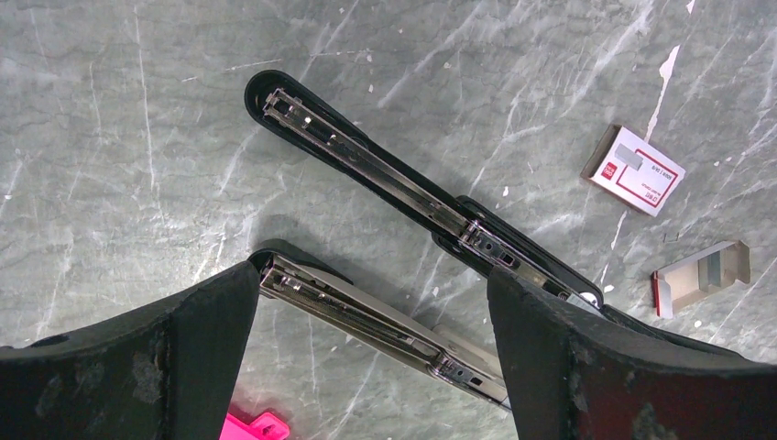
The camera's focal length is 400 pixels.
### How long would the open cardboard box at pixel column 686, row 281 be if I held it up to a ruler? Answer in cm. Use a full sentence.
Based on the photo, the length of the open cardboard box at pixel column 686, row 281 is estimated at 8.1 cm.

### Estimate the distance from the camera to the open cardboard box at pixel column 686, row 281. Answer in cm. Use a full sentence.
Measured from the camera, the open cardboard box at pixel column 686, row 281 is 32.0 cm away.

